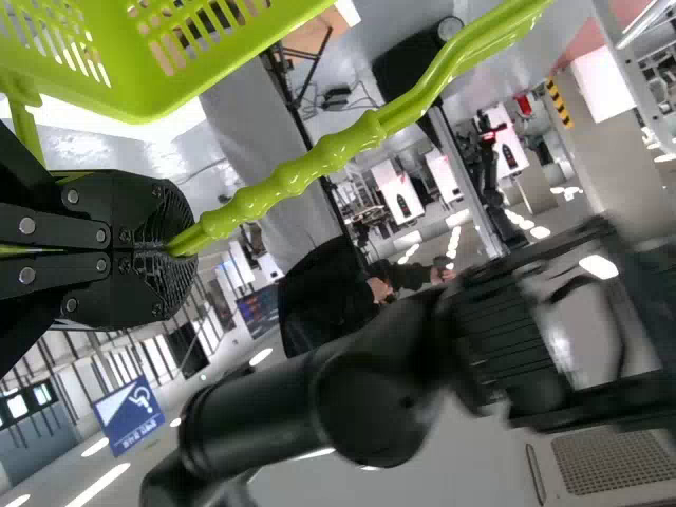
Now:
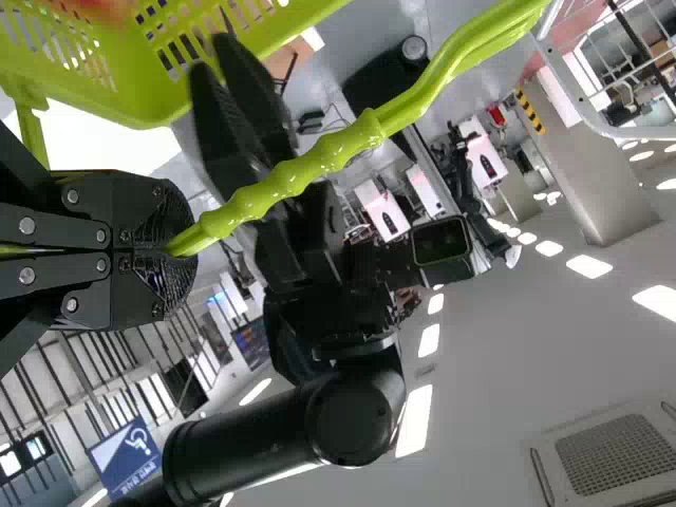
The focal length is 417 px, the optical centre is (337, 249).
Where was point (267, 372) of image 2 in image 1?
[269, 341]
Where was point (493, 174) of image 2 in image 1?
[514, 165]
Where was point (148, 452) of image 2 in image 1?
[150, 410]
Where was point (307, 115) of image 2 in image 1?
[334, 91]
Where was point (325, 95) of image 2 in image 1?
[354, 72]
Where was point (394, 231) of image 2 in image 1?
[407, 214]
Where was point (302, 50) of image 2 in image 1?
[337, 24]
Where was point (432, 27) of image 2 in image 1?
[471, 9]
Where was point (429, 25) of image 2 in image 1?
[468, 6]
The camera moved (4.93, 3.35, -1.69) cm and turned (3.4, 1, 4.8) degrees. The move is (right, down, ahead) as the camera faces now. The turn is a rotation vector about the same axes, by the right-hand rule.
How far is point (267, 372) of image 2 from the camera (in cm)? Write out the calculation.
In image 1: (269, 341)
Lens distortion: small
Without the rotation = (269, 341) rotated by (-3.4, -1, -4.8) degrees = (270, 373)
Shift in x = 270 - 267 = 3 px, too small to triangulate
Depth ~ 758.9 cm
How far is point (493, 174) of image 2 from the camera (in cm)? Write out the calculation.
In image 1: (514, 165)
Lens distortion: small
Without the rotation = (514, 165) rotated by (-3.4, -1, -4.8) degrees = (497, 177)
Shift in x = 497 - 493 = 4 px, too small to triangulate
Depth ~ 623.5 cm
